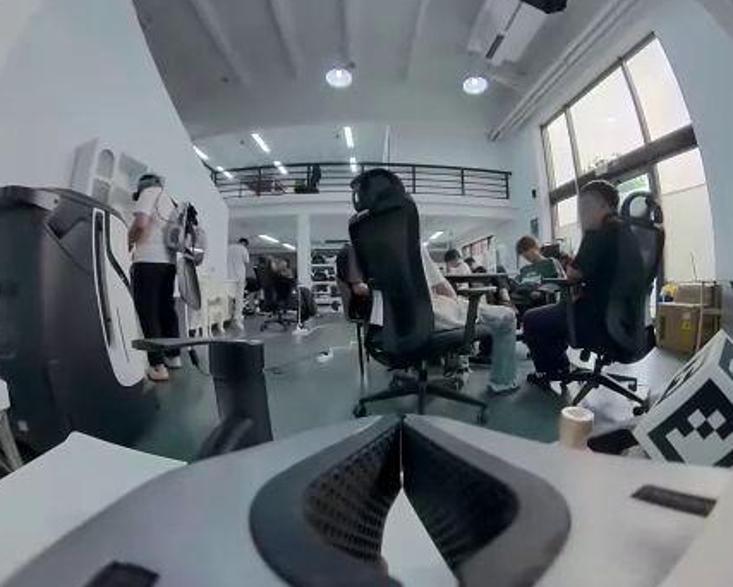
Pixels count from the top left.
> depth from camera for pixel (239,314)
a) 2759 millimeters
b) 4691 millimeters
b)
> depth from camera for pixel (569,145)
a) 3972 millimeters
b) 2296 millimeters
a)
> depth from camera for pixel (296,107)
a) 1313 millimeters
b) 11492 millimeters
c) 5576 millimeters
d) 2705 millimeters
c)
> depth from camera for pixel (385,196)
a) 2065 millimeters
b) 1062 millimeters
b)
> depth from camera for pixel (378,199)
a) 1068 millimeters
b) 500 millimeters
a)
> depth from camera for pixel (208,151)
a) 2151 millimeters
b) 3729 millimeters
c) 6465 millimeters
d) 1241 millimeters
c)
